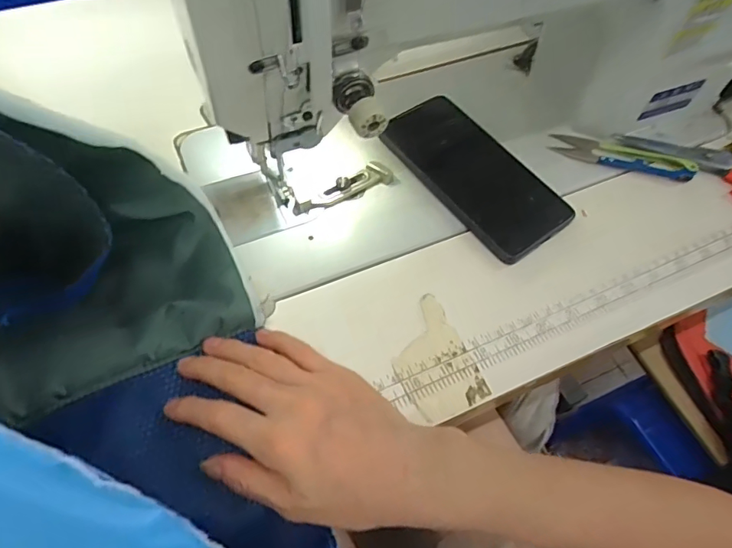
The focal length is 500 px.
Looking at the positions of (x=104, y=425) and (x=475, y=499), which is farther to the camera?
(x=104, y=425)

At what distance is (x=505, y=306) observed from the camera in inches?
14.07

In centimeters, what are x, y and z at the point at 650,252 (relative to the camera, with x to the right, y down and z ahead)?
(21.9, -1.7, 38.7)

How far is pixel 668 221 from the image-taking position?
40.0 cm

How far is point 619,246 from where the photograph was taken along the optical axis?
38.3 cm

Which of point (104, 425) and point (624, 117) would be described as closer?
point (104, 425)

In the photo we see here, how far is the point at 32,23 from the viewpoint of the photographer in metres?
0.50

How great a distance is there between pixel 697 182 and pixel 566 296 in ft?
0.54

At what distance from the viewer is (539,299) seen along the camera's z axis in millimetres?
363

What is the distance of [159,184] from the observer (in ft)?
1.03

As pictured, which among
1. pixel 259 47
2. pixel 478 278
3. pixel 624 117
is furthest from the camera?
pixel 624 117

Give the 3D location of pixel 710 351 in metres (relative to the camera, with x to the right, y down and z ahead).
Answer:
(0.398, 0.090, 0.579)

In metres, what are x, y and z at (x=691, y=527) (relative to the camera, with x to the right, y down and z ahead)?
(0.178, 0.138, 0.274)

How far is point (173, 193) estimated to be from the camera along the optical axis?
32.6 centimetres

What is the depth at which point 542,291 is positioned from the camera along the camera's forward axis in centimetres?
36.5

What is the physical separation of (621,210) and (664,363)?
278mm

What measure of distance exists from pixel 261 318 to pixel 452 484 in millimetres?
158

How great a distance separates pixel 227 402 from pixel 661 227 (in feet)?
1.15

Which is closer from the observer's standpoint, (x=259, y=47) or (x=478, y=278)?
(x=259, y=47)

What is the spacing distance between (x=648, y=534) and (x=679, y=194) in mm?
270

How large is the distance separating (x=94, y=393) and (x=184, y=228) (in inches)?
4.73

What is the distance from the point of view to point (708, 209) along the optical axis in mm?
406

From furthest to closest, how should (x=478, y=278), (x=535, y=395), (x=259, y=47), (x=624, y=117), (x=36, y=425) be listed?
(x=535, y=395) → (x=624, y=117) → (x=478, y=278) → (x=36, y=425) → (x=259, y=47)
